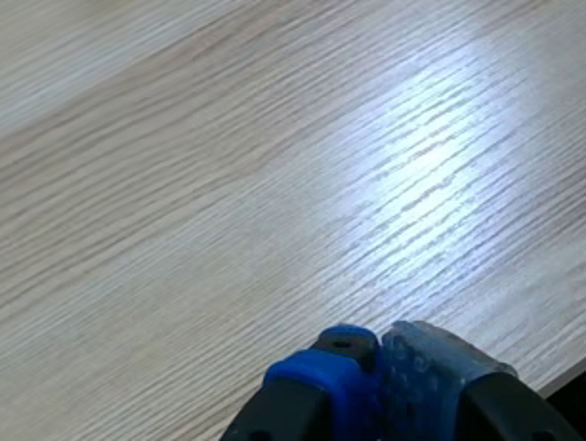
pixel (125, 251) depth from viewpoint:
27.2 cm
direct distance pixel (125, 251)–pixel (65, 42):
11.1 cm
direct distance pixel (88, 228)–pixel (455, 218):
13.2 cm
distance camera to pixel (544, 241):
24.8 cm
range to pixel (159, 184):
28.6 cm
